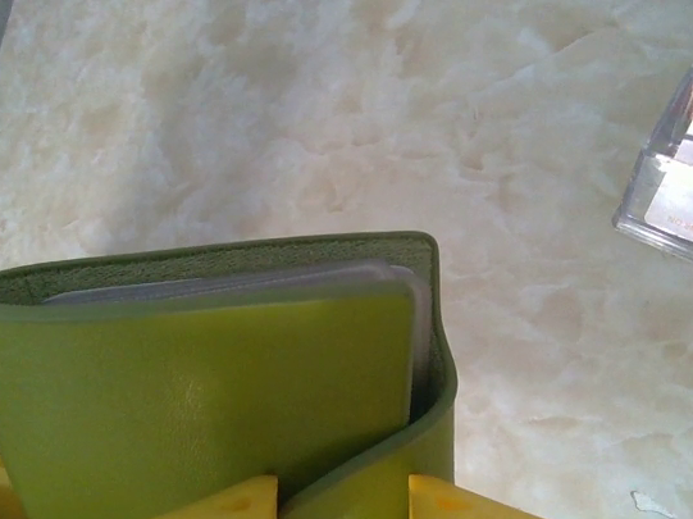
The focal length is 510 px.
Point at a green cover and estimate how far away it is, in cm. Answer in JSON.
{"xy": [62, 372], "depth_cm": 7.6}
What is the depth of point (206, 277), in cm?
9.1
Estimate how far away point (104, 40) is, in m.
0.475
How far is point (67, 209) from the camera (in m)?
0.447
